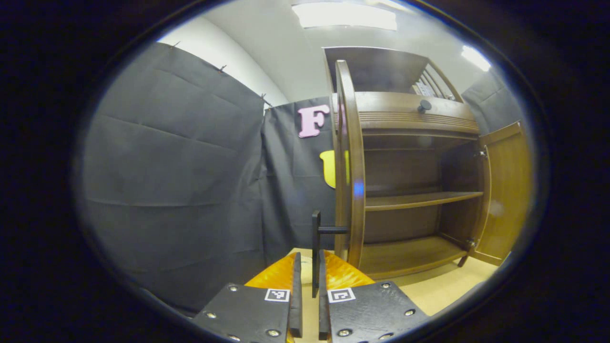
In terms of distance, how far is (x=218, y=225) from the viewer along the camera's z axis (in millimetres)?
860

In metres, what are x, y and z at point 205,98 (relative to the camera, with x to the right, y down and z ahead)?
(-0.749, -0.655, 0.846)

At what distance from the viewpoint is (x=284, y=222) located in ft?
4.056

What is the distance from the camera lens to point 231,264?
0.841m

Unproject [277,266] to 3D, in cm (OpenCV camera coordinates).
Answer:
(-2.3, 8.9, 10.7)

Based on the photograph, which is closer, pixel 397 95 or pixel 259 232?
pixel 397 95

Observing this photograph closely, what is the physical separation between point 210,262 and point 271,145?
122.1 cm

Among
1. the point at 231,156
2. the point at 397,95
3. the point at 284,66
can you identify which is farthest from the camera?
the point at 284,66

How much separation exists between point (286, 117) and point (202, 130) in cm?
85.5

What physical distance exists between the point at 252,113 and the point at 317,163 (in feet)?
2.776

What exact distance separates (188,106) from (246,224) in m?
1.078

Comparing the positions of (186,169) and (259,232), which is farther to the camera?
(259,232)

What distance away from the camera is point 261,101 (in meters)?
1.484

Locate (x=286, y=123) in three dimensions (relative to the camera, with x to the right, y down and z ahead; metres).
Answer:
(-0.178, -0.577, 1.435)

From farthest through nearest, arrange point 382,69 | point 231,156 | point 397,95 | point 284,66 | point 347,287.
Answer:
1. point 284,66
2. point 231,156
3. point 382,69
4. point 397,95
5. point 347,287

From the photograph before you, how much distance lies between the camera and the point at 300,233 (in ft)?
3.914

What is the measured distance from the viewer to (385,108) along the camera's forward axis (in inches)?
15.74

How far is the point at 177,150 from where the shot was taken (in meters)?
0.673

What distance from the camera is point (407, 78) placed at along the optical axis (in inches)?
22.60

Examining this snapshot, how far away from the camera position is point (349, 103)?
0.141 metres

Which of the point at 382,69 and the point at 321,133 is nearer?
the point at 382,69

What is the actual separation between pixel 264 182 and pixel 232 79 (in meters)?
1.194

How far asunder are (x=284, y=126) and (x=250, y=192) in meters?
0.797
